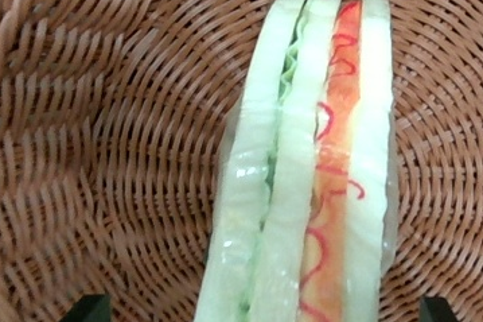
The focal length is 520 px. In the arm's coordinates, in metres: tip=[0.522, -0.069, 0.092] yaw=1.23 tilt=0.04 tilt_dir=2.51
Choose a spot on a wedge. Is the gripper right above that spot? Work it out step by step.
Wedge: at (300, 221)
Spot straight below the gripper: (269, 305)
Error right in the picture ≈ 0.010 m
Error up in the picture ≈ 0.029 m
Picture right, in the arm's axes = (cos(yaw), sin(yaw)) = (cos(1.23), sin(1.23)) = (0.334, 0.942)
Picture up, in the arm's axes = (-sin(yaw), cos(yaw)) = (-0.942, 0.334)
Move = error right × picture right + error up × picture up = 0.010 × (0.334, 0.942) + 0.029 × (-0.942, 0.334) = (-0.024, 0.019) m
Target = tip + move = (0.522, -0.069) + (-0.024, 0.019) = (0.498, -0.050) m
Distance to move = √((-0.024)² + 0.019²) = 0.031 m
Lined up (within 0.02 m)? 0.031 ≥ 0.02, so no
